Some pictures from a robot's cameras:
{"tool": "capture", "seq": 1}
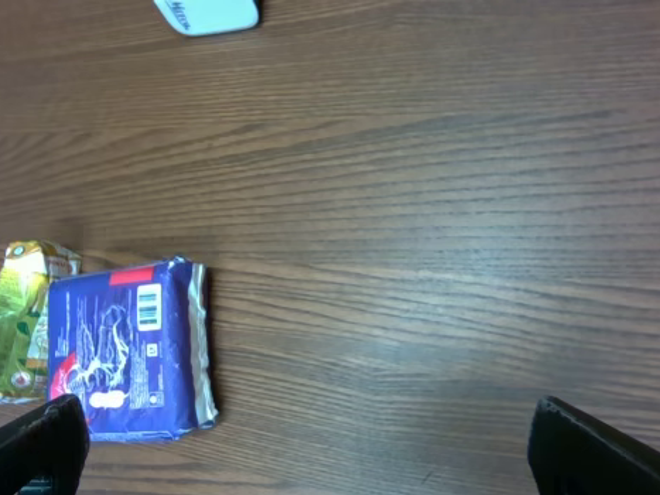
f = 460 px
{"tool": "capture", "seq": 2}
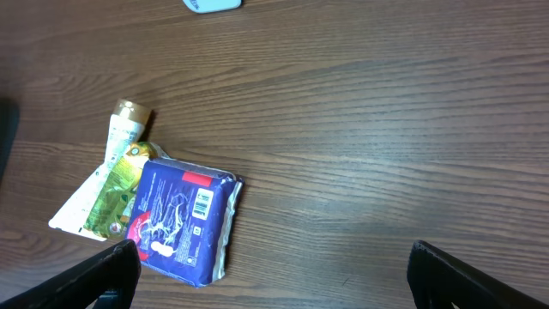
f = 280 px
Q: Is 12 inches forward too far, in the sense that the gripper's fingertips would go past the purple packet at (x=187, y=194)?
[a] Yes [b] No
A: a
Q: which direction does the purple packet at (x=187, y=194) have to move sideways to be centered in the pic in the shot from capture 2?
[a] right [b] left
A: a
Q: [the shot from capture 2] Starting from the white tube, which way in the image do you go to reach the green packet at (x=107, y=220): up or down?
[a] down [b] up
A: a
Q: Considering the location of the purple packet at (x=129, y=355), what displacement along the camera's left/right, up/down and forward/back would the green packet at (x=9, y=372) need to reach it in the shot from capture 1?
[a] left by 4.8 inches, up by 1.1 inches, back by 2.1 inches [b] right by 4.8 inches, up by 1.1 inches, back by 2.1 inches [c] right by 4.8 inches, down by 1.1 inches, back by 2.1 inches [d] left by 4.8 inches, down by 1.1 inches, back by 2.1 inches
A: b
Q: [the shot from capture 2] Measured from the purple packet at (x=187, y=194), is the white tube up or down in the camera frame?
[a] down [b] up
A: b
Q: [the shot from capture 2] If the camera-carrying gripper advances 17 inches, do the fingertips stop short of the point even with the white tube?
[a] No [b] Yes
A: a
